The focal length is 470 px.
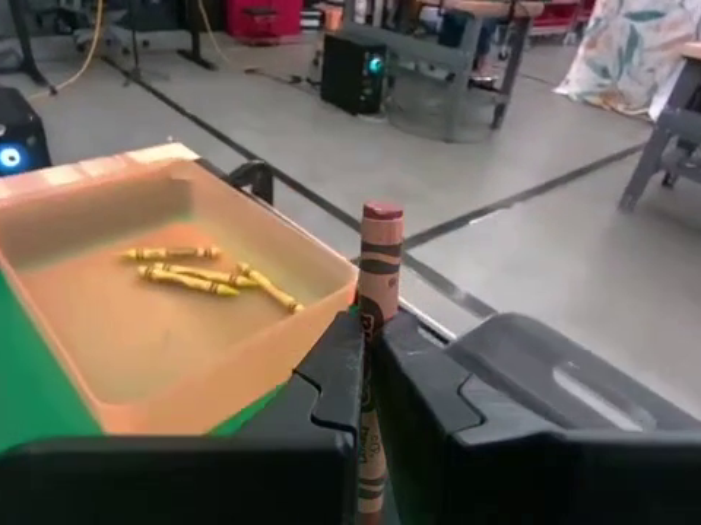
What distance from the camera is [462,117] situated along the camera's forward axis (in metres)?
3.412

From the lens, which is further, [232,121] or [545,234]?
[232,121]

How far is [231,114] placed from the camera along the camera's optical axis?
3129mm

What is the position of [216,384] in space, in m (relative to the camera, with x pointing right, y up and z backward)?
(-0.077, -0.070, -0.269)

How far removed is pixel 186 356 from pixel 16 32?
4.213 metres

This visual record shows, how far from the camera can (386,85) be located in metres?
3.389

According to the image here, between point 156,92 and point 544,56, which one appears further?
point 544,56

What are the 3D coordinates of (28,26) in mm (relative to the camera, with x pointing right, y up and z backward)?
(-2657, 1945, -3750)

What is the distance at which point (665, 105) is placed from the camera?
7.595 feet

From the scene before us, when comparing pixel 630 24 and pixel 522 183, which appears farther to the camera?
pixel 630 24

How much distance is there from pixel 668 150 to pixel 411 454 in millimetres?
3051

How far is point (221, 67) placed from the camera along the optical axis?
4029mm

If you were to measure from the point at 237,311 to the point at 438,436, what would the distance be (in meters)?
0.336

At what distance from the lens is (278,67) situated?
4.089 metres

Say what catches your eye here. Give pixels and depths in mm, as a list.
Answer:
- tan tray [159, 315]: 370 mm
- brown crayon [380, 250]: 100 mm
- grey tray [568, 382]: 283 mm

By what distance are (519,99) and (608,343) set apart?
301.8cm

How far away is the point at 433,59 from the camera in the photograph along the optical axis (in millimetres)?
3114

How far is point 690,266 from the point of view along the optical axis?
2180 millimetres
